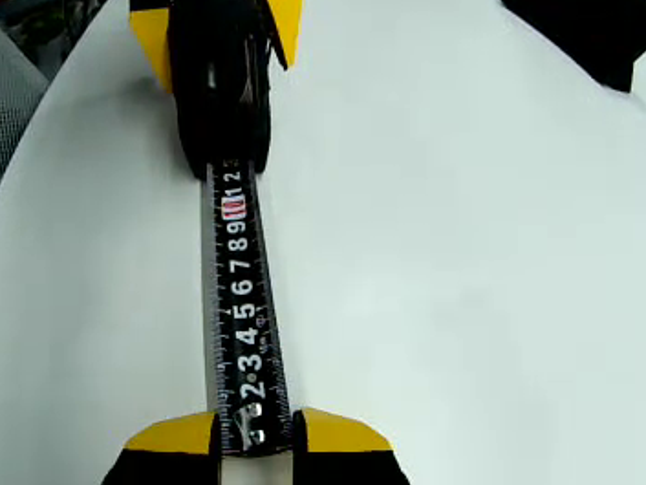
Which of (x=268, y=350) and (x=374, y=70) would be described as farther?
(x=374, y=70)

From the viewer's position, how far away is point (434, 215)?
0.610 ft

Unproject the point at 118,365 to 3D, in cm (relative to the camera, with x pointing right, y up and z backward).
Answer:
(-7.8, -4.9, -13.0)

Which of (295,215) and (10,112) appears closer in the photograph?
(295,215)

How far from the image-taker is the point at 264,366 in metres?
0.127

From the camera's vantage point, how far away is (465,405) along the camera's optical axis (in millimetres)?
136

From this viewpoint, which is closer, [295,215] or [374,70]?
[295,215]

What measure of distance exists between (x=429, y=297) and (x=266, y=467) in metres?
0.094

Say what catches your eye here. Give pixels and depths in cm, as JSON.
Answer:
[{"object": "blade", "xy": [240, 271], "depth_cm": 15.0}]

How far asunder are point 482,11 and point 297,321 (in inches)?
16.76

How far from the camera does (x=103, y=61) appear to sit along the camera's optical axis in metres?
0.254

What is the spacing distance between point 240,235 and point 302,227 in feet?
0.098

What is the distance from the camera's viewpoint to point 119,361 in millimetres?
131

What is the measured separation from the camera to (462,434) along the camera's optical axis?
12.9 centimetres

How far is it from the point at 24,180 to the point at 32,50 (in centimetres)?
148.6

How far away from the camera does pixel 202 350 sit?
0.139 m

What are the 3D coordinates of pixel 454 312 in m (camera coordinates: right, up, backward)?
(0.057, -0.030, -0.158)

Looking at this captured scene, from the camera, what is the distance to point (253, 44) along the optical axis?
0.164m
